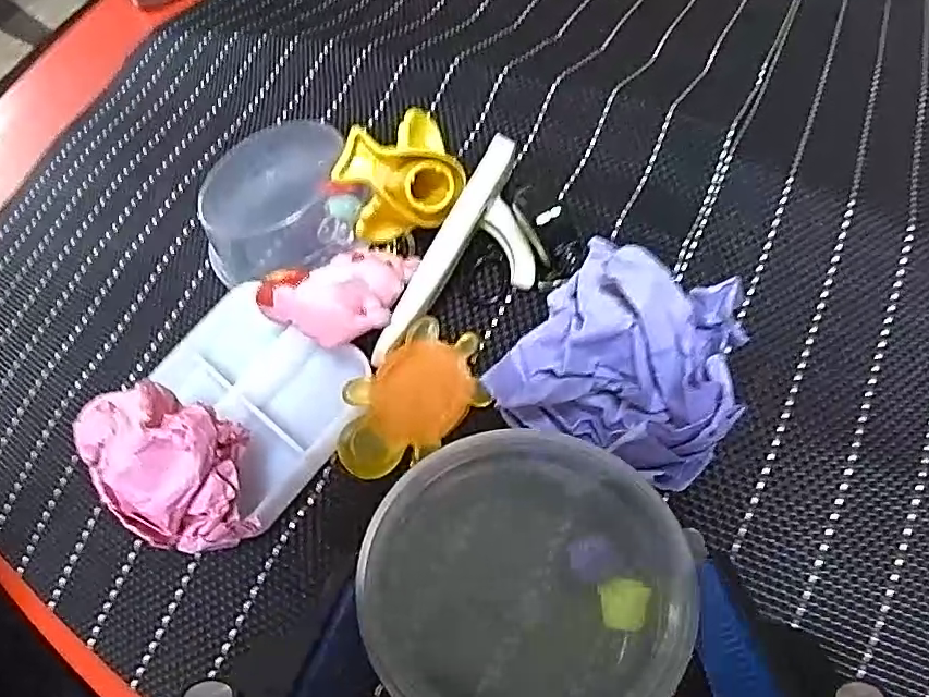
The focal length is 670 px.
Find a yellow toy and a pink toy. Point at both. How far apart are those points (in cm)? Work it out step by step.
Yellow toy: at (417, 398), depth ≈ 15.9 cm
Pink toy: at (344, 298), depth ≈ 15.9 cm
Offset across the image ≈ 3.0 cm
Depth offset = 15.9 - 15.9 = 0.0 cm
Distance = √(offset across the image² + depth offset²) = √(3.0² + 0.0²) = 3.0 cm
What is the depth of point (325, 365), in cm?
16.5
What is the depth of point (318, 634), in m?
0.092
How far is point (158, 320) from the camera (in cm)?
19.4
